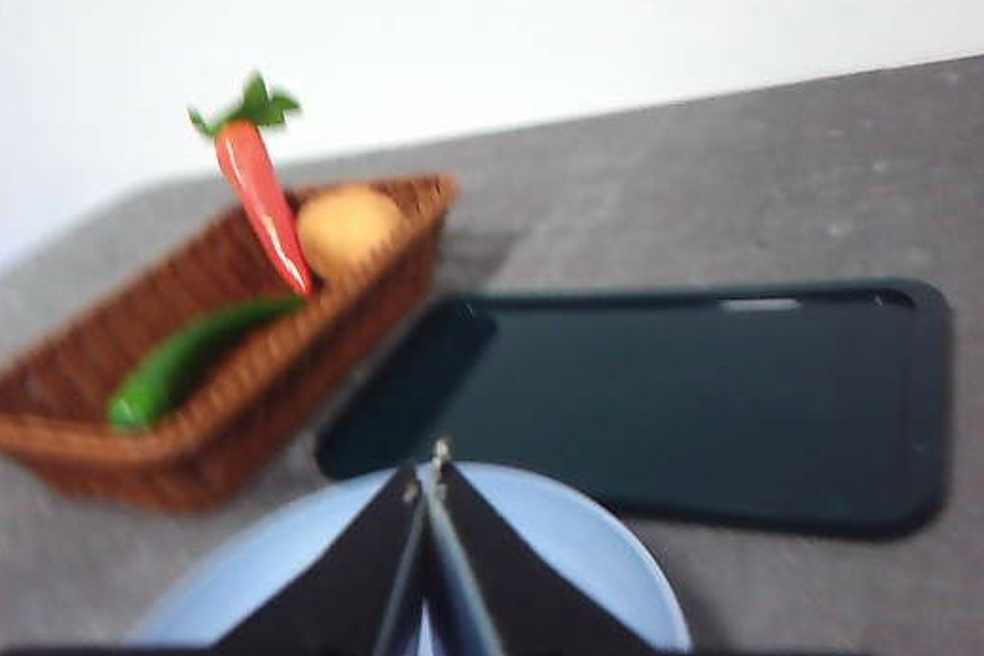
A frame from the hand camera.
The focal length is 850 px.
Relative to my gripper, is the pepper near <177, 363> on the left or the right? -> Left
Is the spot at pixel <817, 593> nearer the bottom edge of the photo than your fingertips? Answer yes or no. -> Yes
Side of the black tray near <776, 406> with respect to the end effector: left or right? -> Right
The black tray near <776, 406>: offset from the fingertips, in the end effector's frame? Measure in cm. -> Right: 14.1cm, down: 8.7cm, forward: 20.5cm
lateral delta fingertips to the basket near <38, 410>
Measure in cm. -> Left: 21.7cm
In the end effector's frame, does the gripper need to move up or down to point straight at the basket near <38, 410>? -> Down
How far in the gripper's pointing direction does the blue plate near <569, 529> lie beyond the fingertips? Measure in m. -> Around 0.153m
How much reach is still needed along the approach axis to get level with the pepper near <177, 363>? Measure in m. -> Around 0.328m
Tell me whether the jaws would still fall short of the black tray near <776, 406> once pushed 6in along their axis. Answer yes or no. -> Yes
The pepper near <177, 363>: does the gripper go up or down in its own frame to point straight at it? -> Down
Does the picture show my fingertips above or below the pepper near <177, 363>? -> Below
